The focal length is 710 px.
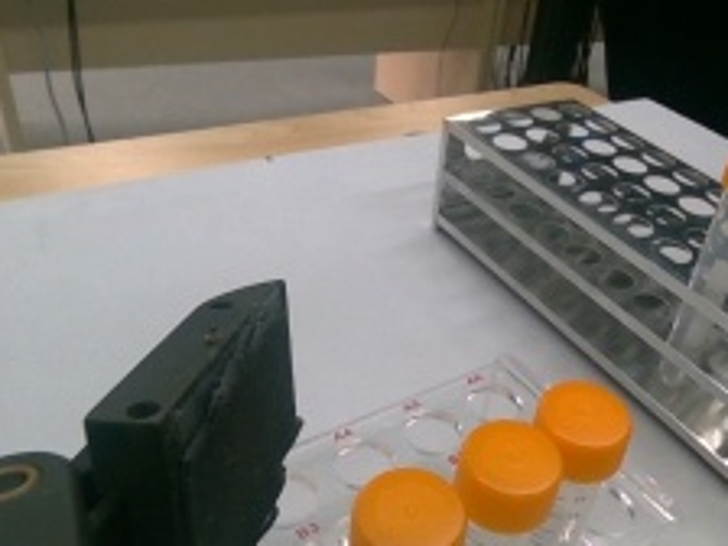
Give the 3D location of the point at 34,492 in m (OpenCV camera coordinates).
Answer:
(-0.028, 0.019, 0.065)

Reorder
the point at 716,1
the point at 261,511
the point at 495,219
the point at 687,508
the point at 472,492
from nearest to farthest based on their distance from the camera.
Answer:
the point at 261,511, the point at 472,492, the point at 687,508, the point at 495,219, the point at 716,1

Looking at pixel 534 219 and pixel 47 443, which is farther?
pixel 534 219

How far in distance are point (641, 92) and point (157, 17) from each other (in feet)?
3.424

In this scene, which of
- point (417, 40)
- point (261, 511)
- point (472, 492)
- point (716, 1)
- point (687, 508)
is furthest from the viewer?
point (417, 40)

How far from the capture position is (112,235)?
412 mm

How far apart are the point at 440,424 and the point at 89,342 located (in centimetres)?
19.3

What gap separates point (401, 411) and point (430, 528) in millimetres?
94

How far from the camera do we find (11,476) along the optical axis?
68 mm

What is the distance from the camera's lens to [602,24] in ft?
5.142

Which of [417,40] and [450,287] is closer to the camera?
[450,287]

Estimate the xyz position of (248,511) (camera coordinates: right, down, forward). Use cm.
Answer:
(-1.3, 2.8, 8.4)

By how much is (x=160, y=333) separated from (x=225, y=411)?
0.923 feet

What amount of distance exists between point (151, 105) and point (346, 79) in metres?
0.697

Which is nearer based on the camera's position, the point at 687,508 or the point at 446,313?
the point at 687,508

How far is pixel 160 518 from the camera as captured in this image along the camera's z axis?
7.0 centimetres

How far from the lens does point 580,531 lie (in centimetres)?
15.9

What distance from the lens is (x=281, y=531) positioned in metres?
0.179

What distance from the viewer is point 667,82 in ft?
4.659

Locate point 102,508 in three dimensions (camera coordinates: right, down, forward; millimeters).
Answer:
(-24, 22, 68)

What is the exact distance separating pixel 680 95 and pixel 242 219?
1.248m

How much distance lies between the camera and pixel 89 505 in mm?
69

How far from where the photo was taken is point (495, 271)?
0.392 metres
